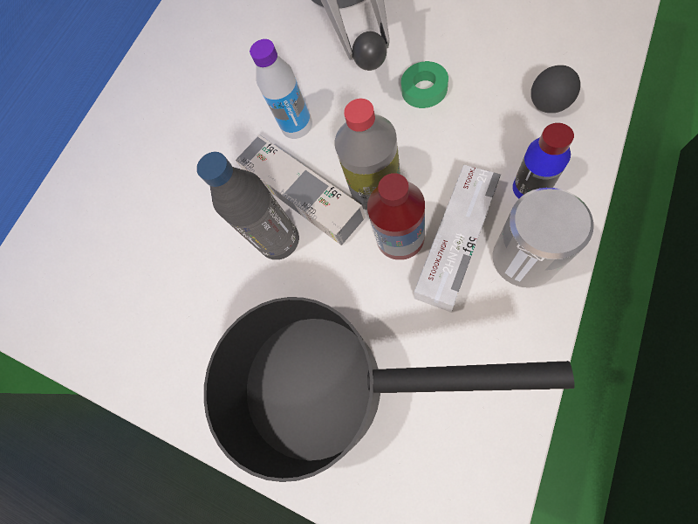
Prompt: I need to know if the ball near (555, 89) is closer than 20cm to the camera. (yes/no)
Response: no

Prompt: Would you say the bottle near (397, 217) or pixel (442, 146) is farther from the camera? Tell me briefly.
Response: Pixel (442, 146), I'd say.

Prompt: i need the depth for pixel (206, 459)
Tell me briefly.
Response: Somewhere near 46.6cm.

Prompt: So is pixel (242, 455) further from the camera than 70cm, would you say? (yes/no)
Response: no

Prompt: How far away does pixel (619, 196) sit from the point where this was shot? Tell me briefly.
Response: Pixel (619, 196) sits about 110.4cm away.

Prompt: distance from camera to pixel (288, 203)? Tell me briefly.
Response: About 54.4cm.

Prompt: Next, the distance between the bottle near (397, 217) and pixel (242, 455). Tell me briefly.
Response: 28.0cm or so.

